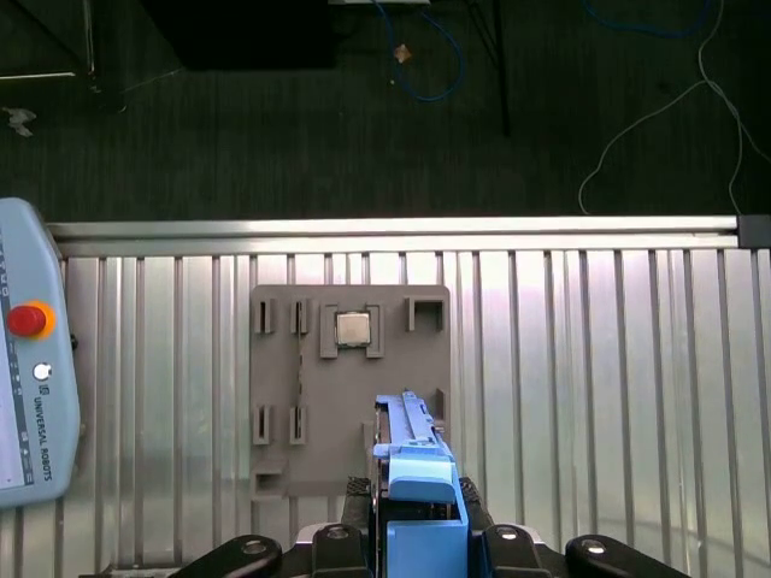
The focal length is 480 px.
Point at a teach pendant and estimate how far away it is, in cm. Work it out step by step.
Position in the image: (27, 385)
Edges: (40, 219), (40, 501)
Size in pixels = 501 - 219 = 282 px
True size: about 27.2 cm
Distance = focal length * true size / size in pixels = 480 * 27.2 / 282 = 46.3 cm
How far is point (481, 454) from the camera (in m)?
0.506
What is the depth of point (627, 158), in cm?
139.8
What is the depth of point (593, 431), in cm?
51.4
